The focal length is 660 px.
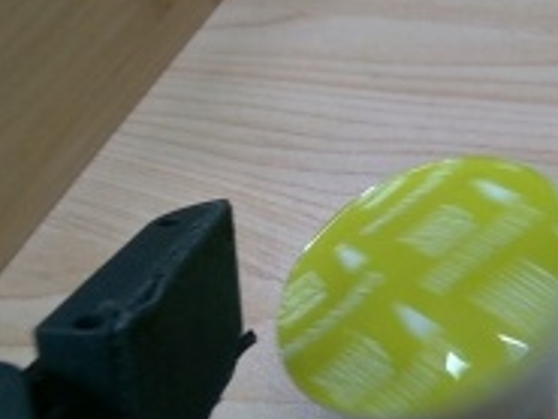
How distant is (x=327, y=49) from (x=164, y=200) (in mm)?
67

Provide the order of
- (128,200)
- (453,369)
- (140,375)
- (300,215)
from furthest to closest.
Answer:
(128,200) → (300,215) → (453,369) → (140,375)

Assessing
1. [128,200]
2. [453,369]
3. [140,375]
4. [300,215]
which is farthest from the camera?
[128,200]

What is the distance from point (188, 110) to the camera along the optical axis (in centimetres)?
20.4

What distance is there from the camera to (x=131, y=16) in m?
0.20

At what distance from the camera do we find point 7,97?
0.18 m

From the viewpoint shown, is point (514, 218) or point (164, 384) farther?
point (514, 218)

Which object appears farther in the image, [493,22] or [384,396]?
[493,22]

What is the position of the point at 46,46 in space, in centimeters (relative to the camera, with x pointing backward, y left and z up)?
(-18.2, 5.7, 4.1)

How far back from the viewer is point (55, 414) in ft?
0.22

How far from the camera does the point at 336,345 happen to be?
0.10 m

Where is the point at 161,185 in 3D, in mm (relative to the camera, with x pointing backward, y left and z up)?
(-187, 30, 6)

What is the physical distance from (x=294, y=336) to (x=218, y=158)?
0.285 ft

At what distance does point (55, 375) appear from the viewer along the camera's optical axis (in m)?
0.07

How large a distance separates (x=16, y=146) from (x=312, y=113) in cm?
7.5

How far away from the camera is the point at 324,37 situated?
0.21 metres

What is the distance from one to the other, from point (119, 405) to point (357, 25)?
163 millimetres

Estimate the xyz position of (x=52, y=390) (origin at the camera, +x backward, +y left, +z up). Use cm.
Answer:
(-6.9, 2.1, -1.8)

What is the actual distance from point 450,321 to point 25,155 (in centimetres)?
12.8

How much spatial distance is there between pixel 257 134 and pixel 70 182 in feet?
0.17

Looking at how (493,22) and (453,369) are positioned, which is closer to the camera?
(453,369)

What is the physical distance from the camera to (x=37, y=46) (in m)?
0.18

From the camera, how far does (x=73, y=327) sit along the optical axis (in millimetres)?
69
